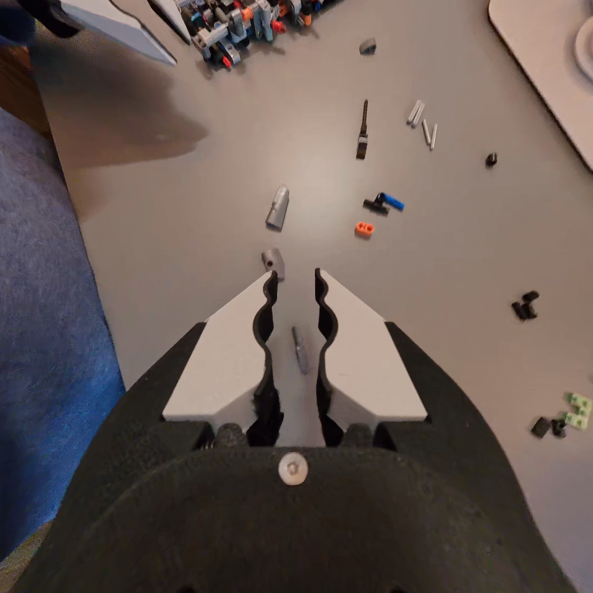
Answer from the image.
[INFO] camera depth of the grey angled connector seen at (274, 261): 0.216m
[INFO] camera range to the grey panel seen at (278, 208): 0.220m
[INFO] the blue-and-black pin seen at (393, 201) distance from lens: 0.222m
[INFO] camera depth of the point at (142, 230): 0.227m
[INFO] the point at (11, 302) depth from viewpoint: 0.159m
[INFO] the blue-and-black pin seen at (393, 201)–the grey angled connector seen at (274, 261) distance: 0.119m
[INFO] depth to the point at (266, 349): 0.082m
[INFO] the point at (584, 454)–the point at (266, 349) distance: 0.288m
